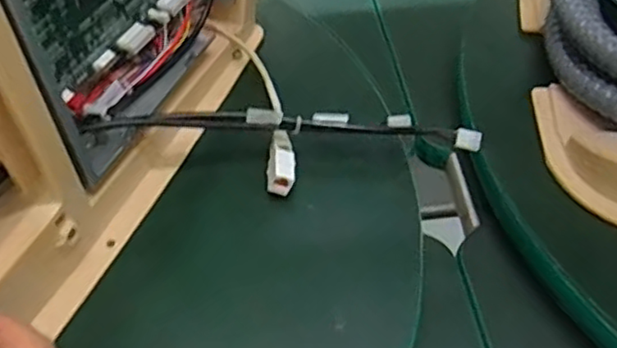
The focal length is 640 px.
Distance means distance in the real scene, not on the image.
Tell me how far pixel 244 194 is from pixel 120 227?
9.0 cm

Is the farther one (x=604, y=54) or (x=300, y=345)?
(x=604, y=54)

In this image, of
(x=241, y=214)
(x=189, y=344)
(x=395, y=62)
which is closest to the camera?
(x=189, y=344)

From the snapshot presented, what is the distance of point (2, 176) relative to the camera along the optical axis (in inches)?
16.35

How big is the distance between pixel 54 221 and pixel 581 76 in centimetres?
39.1

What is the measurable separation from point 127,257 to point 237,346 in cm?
10.1

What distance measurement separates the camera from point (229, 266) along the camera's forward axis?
0.43 metres

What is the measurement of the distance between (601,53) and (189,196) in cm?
31.9

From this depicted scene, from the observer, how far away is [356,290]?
1.377 ft

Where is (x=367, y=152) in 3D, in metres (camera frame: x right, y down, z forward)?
(0.045, -0.017, 0.490)

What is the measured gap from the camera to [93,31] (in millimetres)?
447

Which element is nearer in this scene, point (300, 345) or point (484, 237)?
point (300, 345)

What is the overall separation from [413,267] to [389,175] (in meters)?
0.08

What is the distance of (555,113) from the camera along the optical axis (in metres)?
0.50

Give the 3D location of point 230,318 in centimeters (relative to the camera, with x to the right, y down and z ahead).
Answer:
(-5.0, 9.3, 40.8)

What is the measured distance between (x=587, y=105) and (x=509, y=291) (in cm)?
15.5

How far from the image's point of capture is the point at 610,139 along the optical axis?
0.46m

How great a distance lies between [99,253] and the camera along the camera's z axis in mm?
433

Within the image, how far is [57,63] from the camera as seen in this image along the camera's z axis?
16.72 inches

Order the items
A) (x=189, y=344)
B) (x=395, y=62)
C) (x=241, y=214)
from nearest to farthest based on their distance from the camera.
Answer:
(x=189, y=344) → (x=241, y=214) → (x=395, y=62)

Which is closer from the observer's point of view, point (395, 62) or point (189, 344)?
point (189, 344)

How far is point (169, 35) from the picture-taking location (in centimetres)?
50.1

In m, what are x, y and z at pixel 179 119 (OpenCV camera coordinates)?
(-0.093, -0.039, 0.458)
